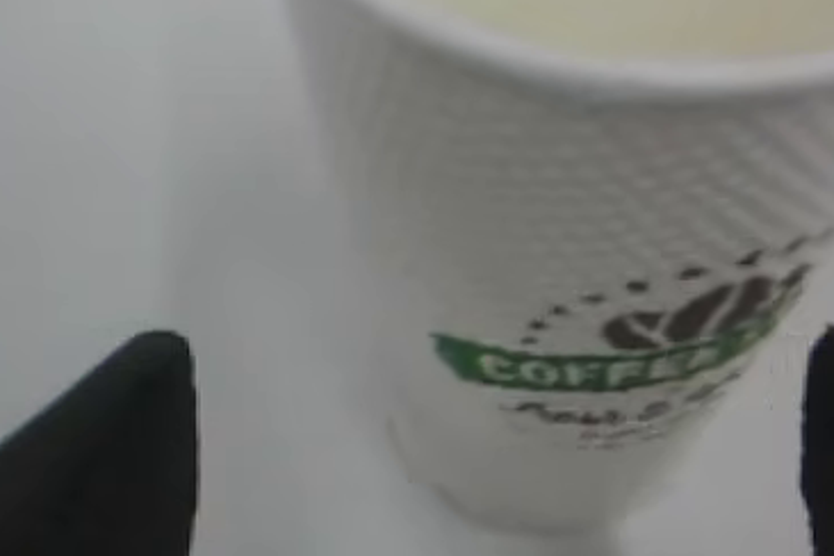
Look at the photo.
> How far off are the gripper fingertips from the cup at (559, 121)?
about 4.5 cm
